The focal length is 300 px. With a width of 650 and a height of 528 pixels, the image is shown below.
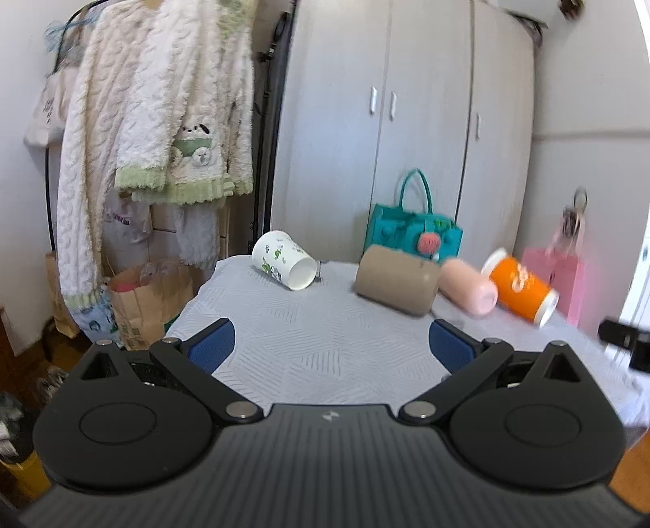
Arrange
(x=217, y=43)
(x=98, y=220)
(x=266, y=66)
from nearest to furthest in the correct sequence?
1. (x=217, y=43)
2. (x=98, y=220)
3. (x=266, y=66)

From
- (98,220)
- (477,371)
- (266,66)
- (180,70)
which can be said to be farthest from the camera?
(266,66)

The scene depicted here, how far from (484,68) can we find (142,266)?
1.571m

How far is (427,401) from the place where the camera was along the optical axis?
62 millimetres

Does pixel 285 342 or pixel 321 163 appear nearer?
pixel 285 342

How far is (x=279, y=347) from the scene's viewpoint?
29.3 cm

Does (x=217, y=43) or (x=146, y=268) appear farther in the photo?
(x=146, y=268)

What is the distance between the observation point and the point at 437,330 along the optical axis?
131 millimetres

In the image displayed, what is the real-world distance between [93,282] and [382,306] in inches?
31.16

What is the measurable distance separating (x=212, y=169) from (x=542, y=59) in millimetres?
1461

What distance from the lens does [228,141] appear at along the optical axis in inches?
35.22

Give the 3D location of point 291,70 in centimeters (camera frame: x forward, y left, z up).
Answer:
(89.9, 12.6, 61.8)

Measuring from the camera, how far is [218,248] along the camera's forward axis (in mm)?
1091

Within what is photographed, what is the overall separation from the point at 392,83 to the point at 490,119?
43.6 cm

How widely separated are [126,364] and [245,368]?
199 mm

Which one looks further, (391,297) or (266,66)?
(266,66)

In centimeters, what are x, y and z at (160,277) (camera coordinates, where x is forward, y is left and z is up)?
(89.5, 56.1, -8.8)

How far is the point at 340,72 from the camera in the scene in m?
0.918

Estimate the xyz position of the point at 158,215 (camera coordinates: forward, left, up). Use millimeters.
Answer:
(1136, 722, 152)

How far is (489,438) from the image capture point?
0.045 metres

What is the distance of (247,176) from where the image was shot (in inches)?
36.85

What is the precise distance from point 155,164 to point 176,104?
0.152 meters

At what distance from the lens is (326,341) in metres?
0.316
